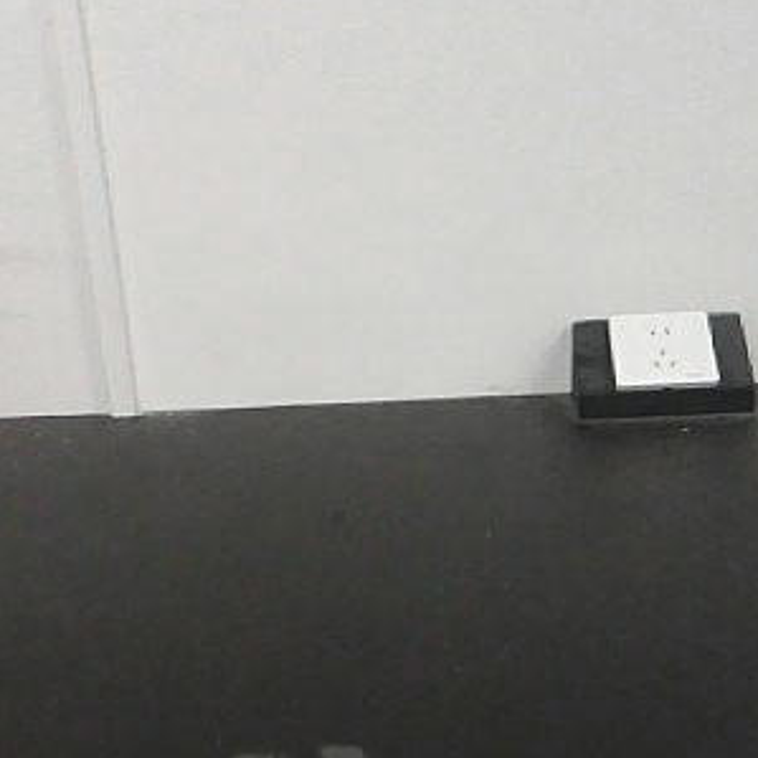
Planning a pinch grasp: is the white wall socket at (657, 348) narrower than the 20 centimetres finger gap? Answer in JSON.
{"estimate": true}

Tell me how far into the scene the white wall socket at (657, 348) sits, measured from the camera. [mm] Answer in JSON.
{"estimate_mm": 1097}

